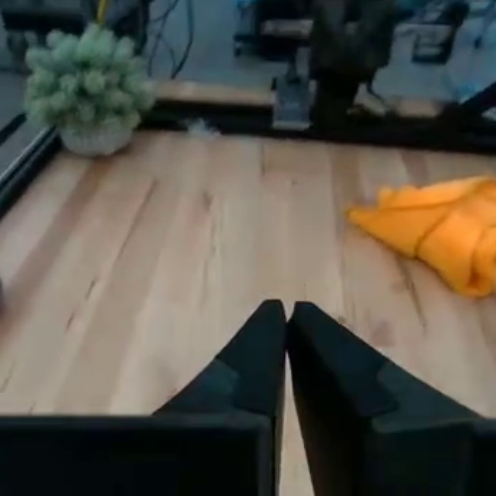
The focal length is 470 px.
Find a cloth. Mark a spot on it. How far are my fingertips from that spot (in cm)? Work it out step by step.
Where the fingertips would meet: pixel (293, 324), depth ~ 11.0 cm
Cloth: pixel (455, 224), depth ~ 43.4 cm
Forward = object depth - fingertip depth = 43.4 - 11.0 = 32.4 cm
Right of the fingertips ~ 18.2 cm
Down from the fingertips ~ -3.6 cm
Total distance = sqrt(forward**2 + right**2 + down**2) = sqrt(32.4**2 + 18.2**2 + (-3.6)**2) = 37.3 cm
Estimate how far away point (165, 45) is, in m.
3.010
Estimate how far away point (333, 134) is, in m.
0.648
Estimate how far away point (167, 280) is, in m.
0.436
